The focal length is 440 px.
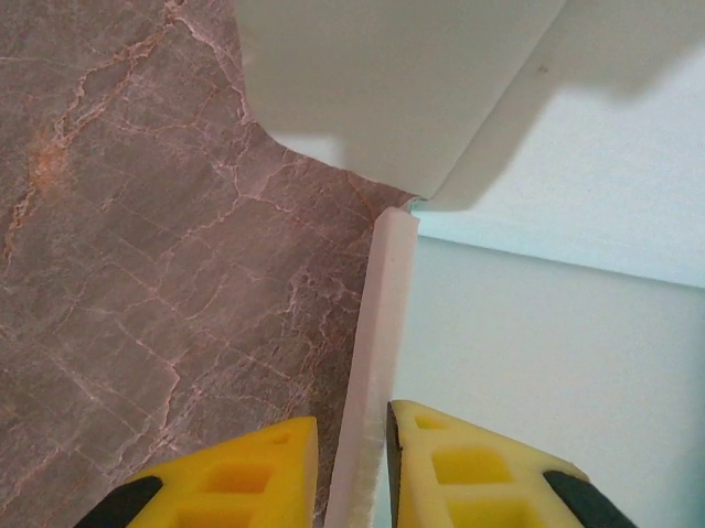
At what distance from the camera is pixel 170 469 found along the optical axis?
0.07 m

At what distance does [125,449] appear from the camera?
0.430 feet

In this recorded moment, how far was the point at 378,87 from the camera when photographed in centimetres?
13.5

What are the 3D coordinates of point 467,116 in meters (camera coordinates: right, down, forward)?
(0.036, -0.046, 0.136)

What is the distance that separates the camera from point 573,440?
0.13 meters

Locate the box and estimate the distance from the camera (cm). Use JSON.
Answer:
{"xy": [551, 363], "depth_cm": 13.2}

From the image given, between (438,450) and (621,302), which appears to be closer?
(438,450)

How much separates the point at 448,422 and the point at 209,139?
10.8cm

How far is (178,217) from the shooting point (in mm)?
134

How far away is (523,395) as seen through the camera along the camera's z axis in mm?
131

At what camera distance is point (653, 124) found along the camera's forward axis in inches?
5.53

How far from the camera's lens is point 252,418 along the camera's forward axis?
13.5cm

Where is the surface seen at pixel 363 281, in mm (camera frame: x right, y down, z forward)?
(3, 6, 138)

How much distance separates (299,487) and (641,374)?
0.395 ft

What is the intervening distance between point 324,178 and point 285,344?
2.13 inches

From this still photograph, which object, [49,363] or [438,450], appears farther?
[49,363]

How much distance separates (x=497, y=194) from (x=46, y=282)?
141mm
